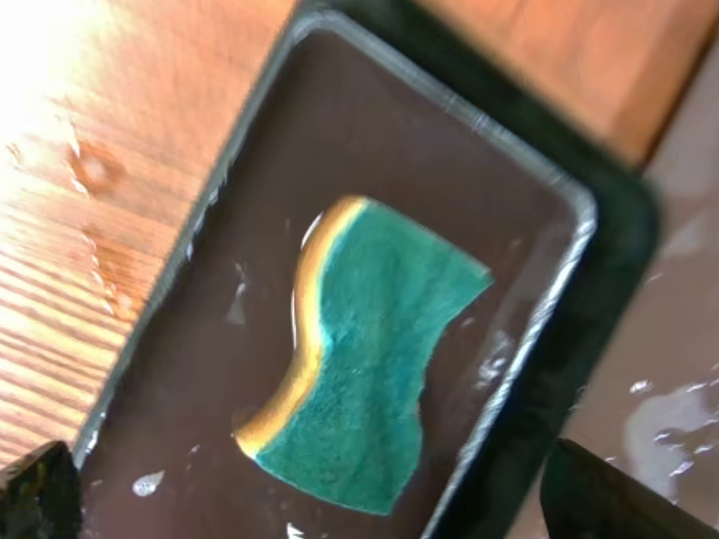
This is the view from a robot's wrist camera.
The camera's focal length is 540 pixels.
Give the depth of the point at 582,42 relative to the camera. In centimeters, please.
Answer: Depth: 26.3 cm.
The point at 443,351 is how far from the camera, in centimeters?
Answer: Approximately 25.8 cm.
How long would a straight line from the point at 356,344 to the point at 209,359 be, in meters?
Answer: Just about 0.061 m.
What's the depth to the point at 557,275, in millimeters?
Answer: It's roughly 275 mm from the lens.
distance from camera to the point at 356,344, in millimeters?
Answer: Approximately 208 mm.
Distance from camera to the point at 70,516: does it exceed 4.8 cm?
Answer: Yep
